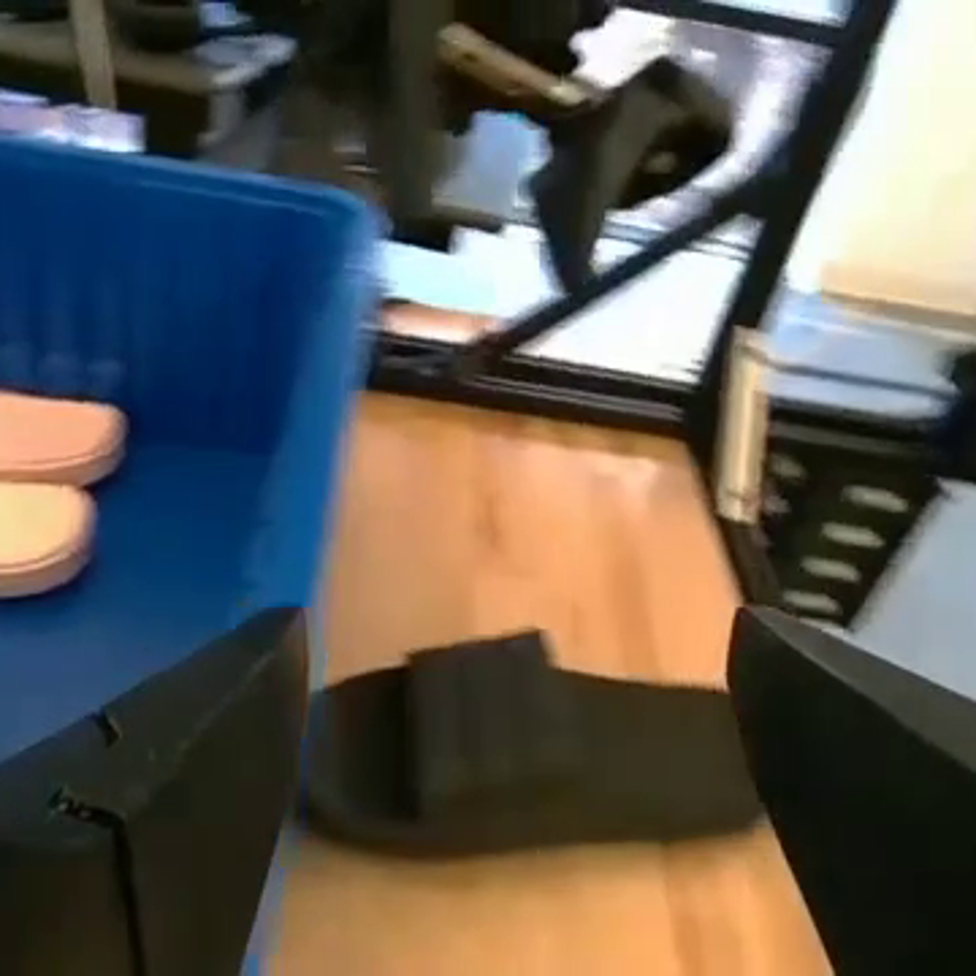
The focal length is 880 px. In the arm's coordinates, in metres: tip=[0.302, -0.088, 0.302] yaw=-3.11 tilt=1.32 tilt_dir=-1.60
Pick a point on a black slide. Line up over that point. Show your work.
Black slide: at (492, 755)
Going straight down, the gripper lands: below the picture
Gap right in the picture ≈ 0.073 m
Gap up in the picture ≈ 0.184 m
Picture right, in the arm's axes = (cos(yaw), sin(yaw)) = (cos(-3.11), sin(-3.11)) = (-1.000, -0.032)
Picture up, in the arm's axes = (-sin(yaw), cos(yaw)) = (0.032, -1.000)
Move = gap right × picture right + gap up × picture up = 0.073 × (-1.000, -0.032) + 0.184 × (0.032, -1.000) = (-0.067, -0.186) m
Goal = tip + move = (0.302, -0.088) + (-0.067, -0.186) = (0.235, -0.274) m
Distance to move = √((-0.067)² + (-0.186)²) = 0.198 m
Lined up before moving (within 0.02 m)? 0.198 ≥ 0.02, so no
